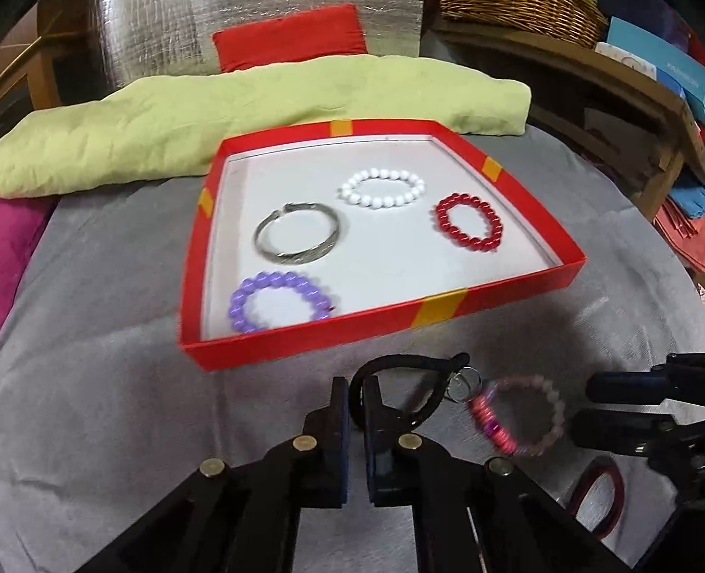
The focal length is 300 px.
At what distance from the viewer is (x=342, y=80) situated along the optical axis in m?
0.34

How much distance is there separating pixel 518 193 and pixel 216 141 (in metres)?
0.32

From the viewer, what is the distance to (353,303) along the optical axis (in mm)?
172

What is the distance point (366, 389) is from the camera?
0.353 ft

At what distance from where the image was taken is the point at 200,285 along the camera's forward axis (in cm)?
17.3

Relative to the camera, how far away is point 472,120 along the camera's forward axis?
36.8 centimetres

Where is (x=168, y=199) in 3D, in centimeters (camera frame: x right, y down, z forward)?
(-19.8, -9.9, 26.7)

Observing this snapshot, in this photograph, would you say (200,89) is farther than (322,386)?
Yes

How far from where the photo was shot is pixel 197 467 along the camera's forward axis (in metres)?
0.11

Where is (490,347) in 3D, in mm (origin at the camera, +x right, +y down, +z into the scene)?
(80, 34, 154)

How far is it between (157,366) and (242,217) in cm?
13.6

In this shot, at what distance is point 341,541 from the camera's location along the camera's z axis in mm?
91

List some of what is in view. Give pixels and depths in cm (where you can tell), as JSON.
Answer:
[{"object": "gray cloth", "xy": [109, 412], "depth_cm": 12.2}, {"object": "red tray", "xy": [451, 309], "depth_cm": 15.6}, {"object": "basket", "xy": [518, 3]}, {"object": "long green cushion", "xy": [205, 119], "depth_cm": 26.2}, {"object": "small red cushion", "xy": [288, 37]}, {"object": "pink bead bracelet", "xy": [518, 417]}]

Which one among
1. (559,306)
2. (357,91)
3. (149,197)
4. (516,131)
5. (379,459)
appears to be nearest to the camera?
(379,459)

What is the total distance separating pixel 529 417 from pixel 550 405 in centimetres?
1.7

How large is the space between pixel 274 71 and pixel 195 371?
37.5 centimetres

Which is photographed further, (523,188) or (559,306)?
(523,188)

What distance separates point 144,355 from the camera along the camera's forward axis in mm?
150
